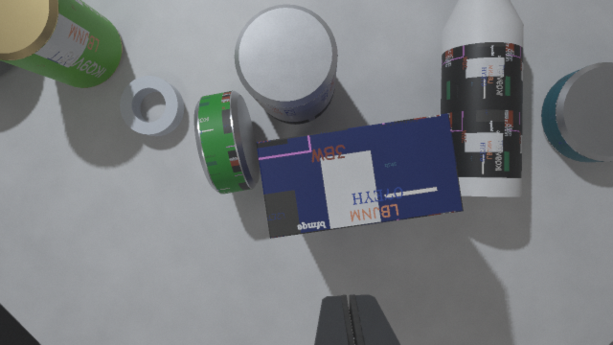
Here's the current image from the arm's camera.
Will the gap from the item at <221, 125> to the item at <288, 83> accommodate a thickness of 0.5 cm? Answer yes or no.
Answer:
Yes.
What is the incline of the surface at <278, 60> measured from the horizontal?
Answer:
Around 0°.
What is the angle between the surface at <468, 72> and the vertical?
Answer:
Around 55°.
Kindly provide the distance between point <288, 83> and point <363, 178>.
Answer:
Around 9.9 cm.
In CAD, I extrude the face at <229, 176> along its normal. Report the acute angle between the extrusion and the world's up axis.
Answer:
Around 45°.
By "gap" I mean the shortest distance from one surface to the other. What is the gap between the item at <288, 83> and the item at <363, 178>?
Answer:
Around 2.7 cm.
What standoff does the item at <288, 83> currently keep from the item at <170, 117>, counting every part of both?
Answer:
Around 7.2 cm.
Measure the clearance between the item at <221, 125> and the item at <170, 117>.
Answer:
Around 3.1 cm.
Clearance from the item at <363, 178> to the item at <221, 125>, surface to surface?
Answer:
Around 2.2 cm.
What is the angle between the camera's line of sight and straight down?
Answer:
Around 3°.
